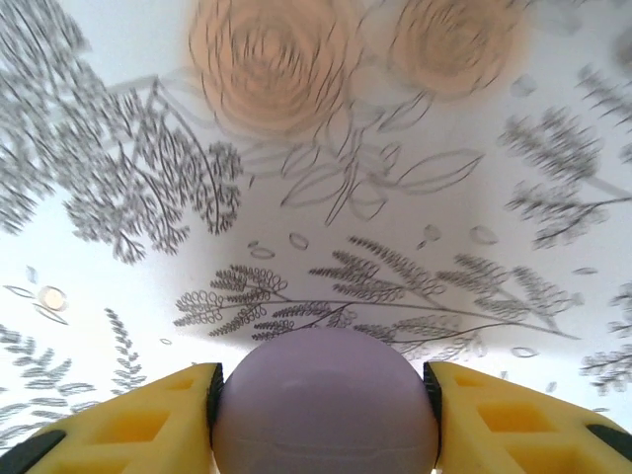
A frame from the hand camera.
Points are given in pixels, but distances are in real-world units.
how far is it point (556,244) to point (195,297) approx. 97 mm
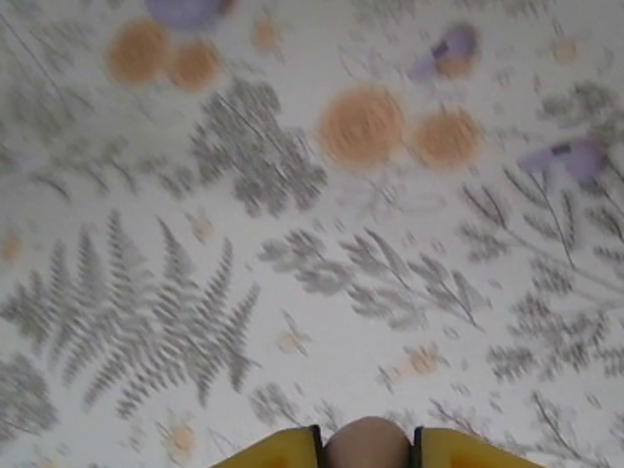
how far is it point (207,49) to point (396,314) approx. 178 mm
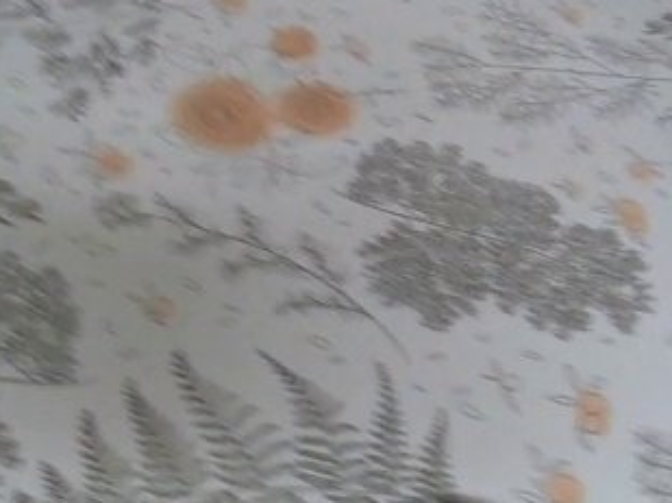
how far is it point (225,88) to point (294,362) approx. 130 mm
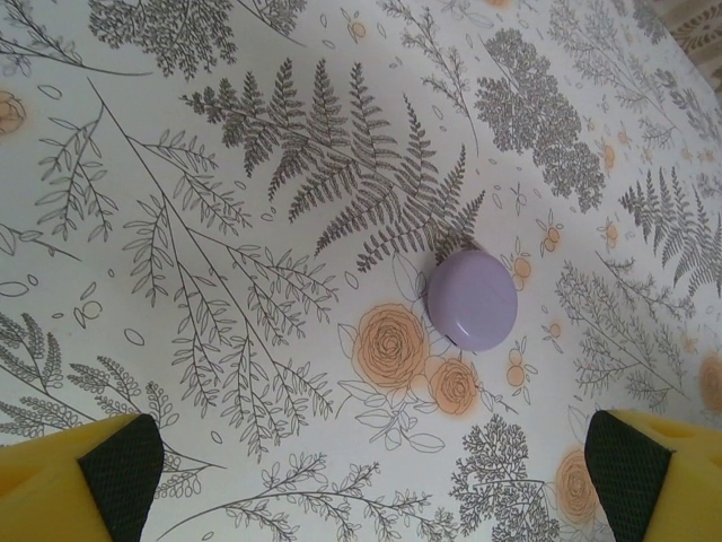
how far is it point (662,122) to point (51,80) approx. 415 mm
